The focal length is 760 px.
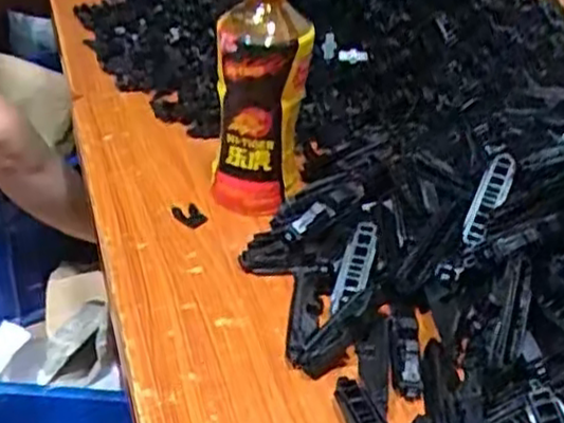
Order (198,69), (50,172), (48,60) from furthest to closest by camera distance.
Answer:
(48,60) > (50,172) > (198,69)

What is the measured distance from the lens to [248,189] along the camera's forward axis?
0.605 metres

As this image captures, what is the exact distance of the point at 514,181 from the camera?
21.70 inches

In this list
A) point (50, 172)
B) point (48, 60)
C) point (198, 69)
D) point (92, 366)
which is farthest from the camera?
point (48, 60)

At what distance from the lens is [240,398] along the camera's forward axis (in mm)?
468

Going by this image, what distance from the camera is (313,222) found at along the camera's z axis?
567mm

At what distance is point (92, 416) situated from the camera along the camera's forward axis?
860 millimetres

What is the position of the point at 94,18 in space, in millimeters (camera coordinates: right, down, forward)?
(-228, -235, 920)

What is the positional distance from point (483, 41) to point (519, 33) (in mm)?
84

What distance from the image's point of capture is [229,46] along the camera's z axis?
0.547m

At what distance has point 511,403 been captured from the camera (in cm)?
45.1

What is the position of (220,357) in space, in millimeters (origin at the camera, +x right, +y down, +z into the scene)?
(-40, 95, 494)

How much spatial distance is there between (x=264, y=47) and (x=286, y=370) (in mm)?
229

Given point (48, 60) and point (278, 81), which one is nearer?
point (278, 81)

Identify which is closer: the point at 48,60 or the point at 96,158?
the point at 96,158

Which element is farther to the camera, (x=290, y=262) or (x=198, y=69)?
(x=198, y=69)

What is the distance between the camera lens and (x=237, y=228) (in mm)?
599

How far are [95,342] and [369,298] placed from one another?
2.190ft

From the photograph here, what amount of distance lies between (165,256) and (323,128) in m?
0.222

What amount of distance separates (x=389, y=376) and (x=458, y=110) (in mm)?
335

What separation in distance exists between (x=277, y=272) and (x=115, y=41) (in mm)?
426

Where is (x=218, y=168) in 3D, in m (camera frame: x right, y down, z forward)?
(-0.052, -0.035, 0.617)

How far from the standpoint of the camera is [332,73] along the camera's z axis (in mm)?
735
